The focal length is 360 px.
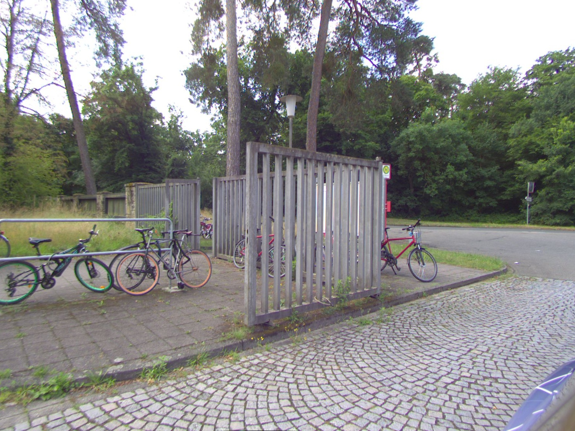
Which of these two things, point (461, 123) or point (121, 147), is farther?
point (121, 147)

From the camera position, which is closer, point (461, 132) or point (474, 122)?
point (461, 132)

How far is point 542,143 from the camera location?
37891 millimetres

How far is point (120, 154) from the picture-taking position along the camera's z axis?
4268 centimetres

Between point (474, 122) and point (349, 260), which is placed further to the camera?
point (474, 122)

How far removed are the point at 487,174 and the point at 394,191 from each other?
400 inches

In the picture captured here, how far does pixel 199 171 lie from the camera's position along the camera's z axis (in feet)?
152

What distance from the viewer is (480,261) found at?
10355 mm

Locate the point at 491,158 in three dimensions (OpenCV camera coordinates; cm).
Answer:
(2771, -757, 5087)

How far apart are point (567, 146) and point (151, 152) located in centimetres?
4600

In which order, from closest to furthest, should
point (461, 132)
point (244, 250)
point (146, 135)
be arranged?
1. point (244, 250)
2. point (461, 132)
3. point (146, 135)

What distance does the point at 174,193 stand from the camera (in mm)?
11668

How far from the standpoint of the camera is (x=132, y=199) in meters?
14.4

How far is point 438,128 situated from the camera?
38016 mm

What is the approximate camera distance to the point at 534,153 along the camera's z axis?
42.0m

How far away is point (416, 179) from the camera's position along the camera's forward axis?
43212 millimetres

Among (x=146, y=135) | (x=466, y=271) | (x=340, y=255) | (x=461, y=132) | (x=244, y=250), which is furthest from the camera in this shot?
(x=146, y=135)

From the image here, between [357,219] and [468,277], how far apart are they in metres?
4.26

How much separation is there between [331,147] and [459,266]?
29.8m

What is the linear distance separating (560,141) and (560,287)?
35988 millimetres

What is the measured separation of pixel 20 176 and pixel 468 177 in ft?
144

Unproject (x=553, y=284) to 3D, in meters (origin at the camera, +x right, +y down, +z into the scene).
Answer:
(5.78, 1.45, 8.28)

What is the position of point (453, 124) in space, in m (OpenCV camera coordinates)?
(17.54, -9.32, 39.22)
